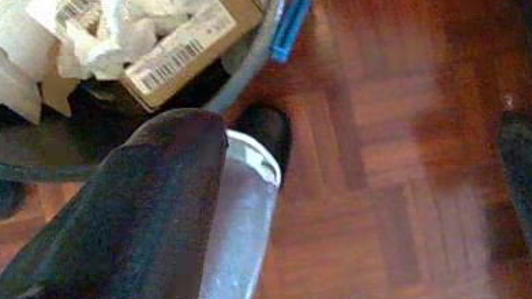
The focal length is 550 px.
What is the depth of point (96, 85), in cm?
47.3
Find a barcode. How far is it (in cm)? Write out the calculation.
Location: (184, 52)
Edges: (145, 85), (198, 40)
Apparent size = sqrt((198 - 145)^2 + (85 - 40)^2) = 70 px
Real size ≈ 5.6 cm
Distance = focal length * real size / apparent size = 550 * 5.6 / 70 = 44.0 cm
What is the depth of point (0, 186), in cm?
60.1
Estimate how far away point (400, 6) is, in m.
0.622
